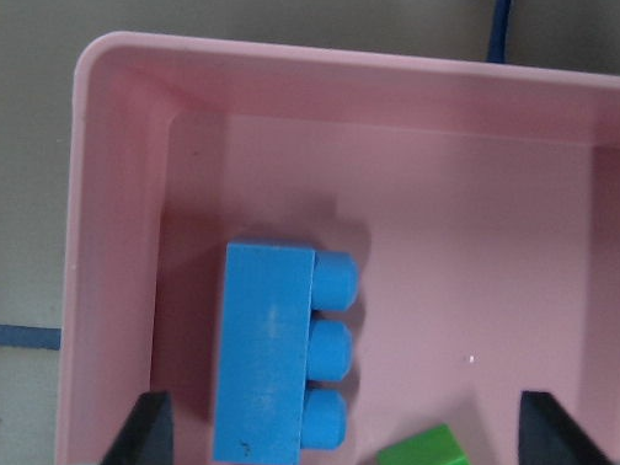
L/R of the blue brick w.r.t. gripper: left
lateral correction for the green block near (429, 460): right
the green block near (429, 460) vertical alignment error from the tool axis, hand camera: down 94 millimeters
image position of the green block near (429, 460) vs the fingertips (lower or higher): lower
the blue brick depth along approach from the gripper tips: 102 millimeters
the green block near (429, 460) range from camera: 294 millimeters
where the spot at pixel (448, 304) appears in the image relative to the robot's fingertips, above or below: above
